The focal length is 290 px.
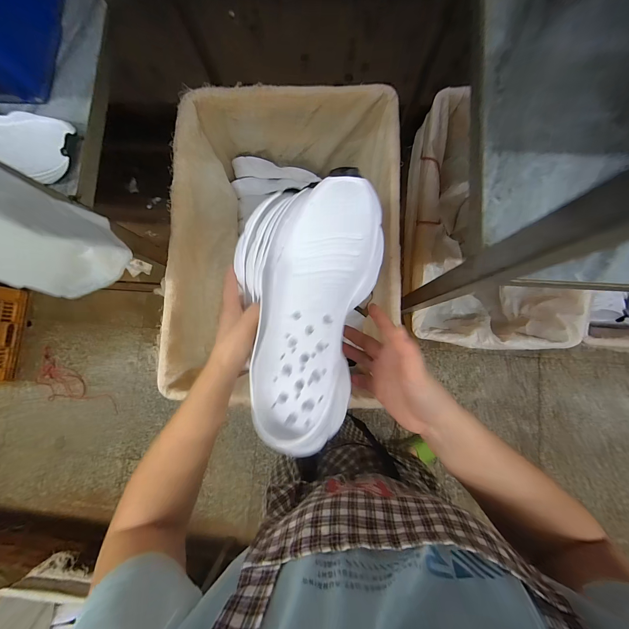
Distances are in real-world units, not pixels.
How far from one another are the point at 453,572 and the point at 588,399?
4.954ft

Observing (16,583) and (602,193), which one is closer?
(602,193)

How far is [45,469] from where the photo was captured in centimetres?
140.5

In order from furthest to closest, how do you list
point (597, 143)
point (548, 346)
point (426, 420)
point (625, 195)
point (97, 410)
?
point (97, 410) > point (548, 346) > point (597, 143) > point (426, 420) > point (625, 195)

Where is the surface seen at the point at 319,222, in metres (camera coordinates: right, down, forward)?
(0.006, -0.101, 0.317)

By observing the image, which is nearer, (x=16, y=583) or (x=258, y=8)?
(x=16, y=583)

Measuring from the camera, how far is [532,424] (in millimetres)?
1259

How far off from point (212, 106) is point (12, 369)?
5.572 feet

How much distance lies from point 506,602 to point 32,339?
6.468 ft

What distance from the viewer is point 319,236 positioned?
31.6 centimetres

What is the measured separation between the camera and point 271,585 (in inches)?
7.81

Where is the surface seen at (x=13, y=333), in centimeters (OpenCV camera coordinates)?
(-150.5, 9.3, 144.5)

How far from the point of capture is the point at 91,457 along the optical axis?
1.386 m

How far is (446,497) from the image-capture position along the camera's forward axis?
19.73 inches

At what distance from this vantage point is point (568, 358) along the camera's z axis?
1.279 metres

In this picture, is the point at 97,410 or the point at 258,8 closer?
the point at 258,8

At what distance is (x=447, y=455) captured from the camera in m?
0.289

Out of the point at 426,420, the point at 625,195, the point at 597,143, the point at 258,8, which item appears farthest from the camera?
the point at 258,8

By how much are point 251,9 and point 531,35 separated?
1058 millimetres

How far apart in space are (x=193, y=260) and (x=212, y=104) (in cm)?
33.8

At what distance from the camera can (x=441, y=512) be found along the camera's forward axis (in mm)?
250

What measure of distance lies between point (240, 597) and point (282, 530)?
59 millimetres

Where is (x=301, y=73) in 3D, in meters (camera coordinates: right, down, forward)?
(-0.050, -0.915, 1.097)
